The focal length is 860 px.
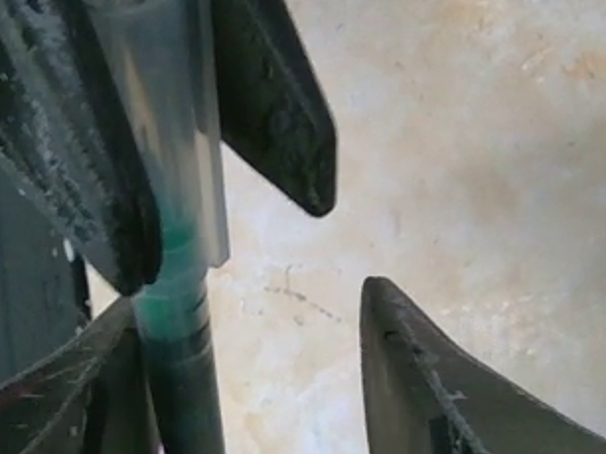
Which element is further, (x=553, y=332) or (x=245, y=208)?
(x=245, y=208)

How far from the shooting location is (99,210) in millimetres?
75

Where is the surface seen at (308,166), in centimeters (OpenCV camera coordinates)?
(0.1, -0.6, 8.8)

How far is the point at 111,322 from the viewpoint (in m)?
0.12

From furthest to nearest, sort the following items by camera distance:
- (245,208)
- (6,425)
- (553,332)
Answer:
(245,208) → (553,332) → (6,425)

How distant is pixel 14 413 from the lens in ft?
0.29

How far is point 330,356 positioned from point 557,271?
7.9 cm

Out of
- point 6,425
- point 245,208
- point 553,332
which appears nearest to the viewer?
point 6,425

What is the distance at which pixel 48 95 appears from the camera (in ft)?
0.24

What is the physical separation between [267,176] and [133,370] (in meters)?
0.03

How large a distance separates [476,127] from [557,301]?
59mm

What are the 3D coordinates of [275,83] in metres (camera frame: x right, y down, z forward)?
(-0.003, -0.015, 0.086)

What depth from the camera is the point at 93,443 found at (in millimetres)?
80

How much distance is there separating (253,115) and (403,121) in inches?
7.74

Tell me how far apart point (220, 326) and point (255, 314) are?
16 millimetres

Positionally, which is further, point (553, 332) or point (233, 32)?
point (553, 332)

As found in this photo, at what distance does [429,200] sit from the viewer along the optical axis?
0.27 metres

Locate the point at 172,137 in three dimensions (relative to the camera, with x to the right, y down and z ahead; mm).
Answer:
(-13, -9, 86)

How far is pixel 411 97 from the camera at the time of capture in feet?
0.92

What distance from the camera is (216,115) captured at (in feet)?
0.30

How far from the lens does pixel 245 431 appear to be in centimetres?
29.7

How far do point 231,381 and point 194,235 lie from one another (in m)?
0.21
